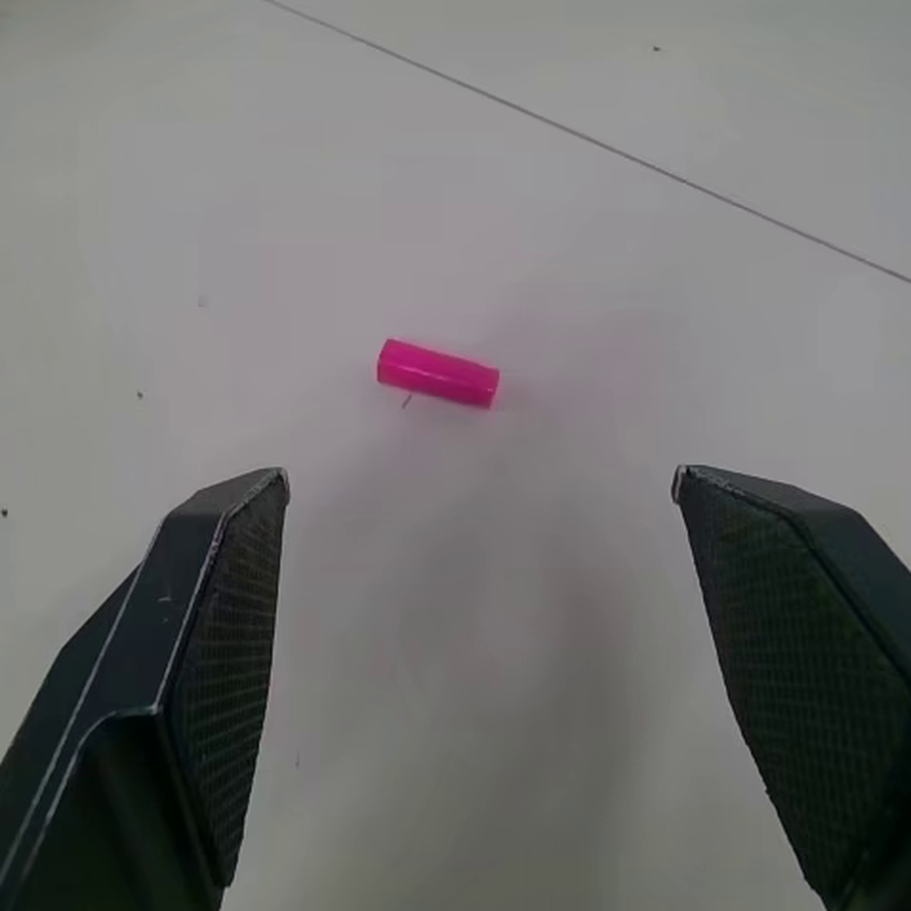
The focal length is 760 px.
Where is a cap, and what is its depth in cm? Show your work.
Pixel: (439, 374)
Opposite edges: (378, 357), (495, 392)
Size in the image = sqrt((495 - 378)**2 + (392 - 357)**2) = 122 px
Physical size ~ 2.8 cm
Depth = focal length * physical size / size in the image = 760 * 2.8 / 122 = 17.4 cm
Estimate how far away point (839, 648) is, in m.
0.065
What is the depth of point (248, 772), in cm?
7.7
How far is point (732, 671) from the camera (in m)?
0.086
